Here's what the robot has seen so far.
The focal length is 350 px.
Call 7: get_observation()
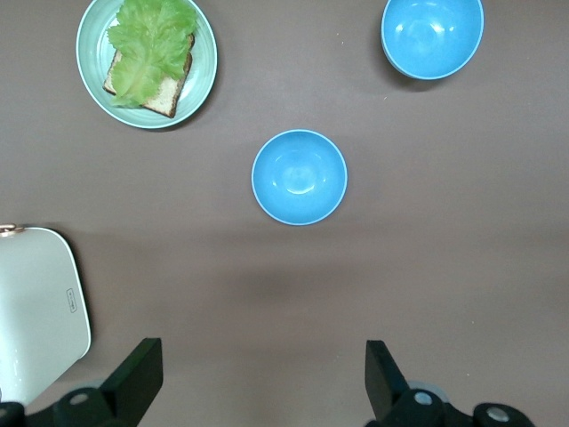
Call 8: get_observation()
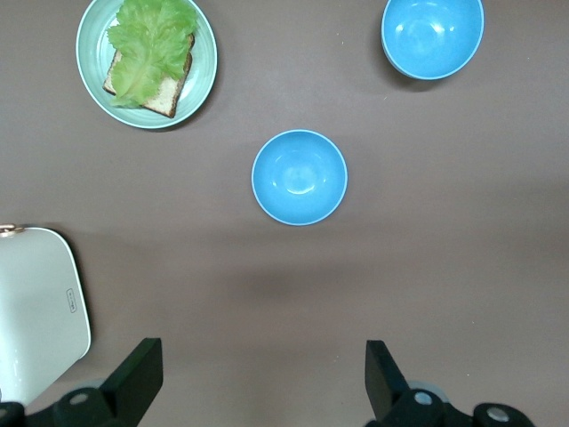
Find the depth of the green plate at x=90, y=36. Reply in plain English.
The picture puts the green plate at x=90, y=36 at a depth of 19.4 inches.
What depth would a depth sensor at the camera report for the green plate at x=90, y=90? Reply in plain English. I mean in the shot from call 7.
The camera depth at the green plate at x=90, y=90 is 19.5 inches.
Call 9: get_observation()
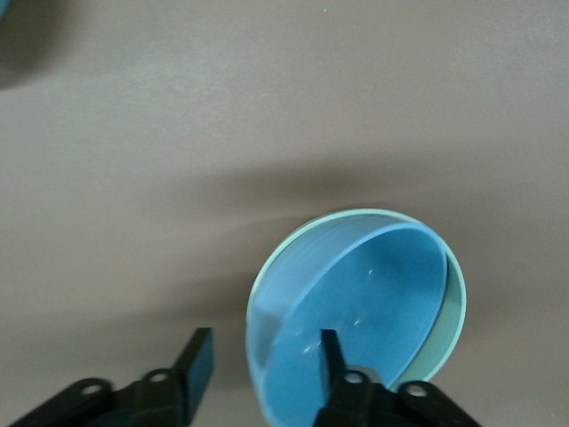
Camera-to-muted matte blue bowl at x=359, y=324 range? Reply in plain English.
Relative to the camera, the muted matte blue bowl at x=359, y=324 sits at a depth of 10.2 inches.
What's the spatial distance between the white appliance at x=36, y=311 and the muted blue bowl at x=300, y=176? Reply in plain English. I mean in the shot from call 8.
The vector from the white appliance at x=36, y=311 to the muted blue bowl at x=300, y=176 has a length of 16.0 inches.
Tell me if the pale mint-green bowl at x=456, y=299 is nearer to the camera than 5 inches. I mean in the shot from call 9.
no
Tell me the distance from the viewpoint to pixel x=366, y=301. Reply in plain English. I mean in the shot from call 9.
Seen from the camera, pixel x=366, y=301 lies at a depth of 10.1 inches.
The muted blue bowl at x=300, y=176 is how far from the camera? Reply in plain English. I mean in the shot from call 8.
The muted blue bowl at x=300, y=176 has a depth from the camera of 20.6 inches.
